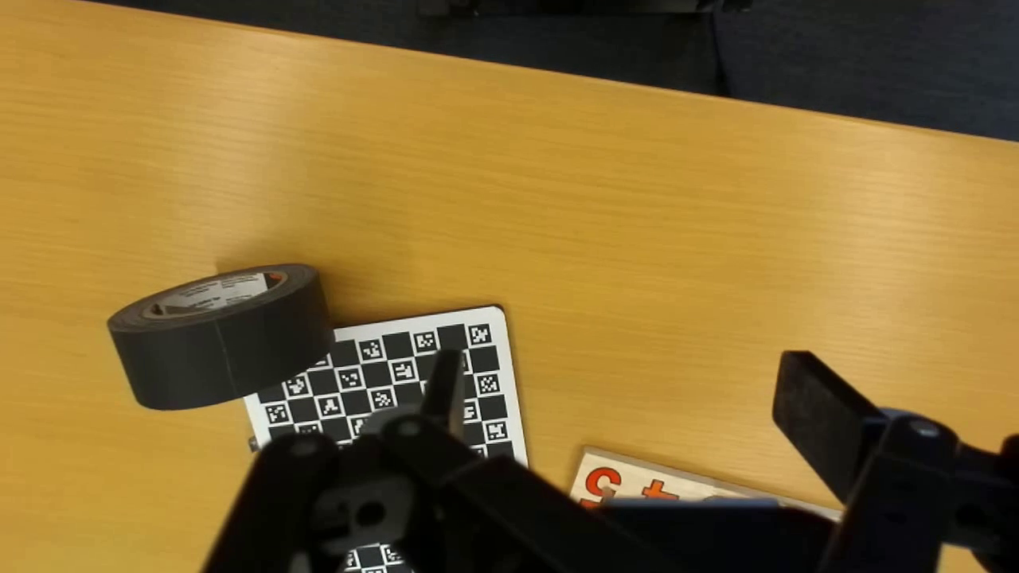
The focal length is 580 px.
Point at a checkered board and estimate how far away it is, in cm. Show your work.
Position in the image: (369, 376)
Endpoints: (251, 421), (515, 384)
Size in pixels = √((515 − 251)² + (421 − 384)²) = 267 px
Physical size ≈ 20.1 cm
Distance from the camera = focal length × physical size / size in pixels = 580 × 20.1 / 267 = 43.7 cm
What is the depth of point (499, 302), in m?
0.422
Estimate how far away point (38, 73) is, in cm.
38.7
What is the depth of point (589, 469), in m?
0.450
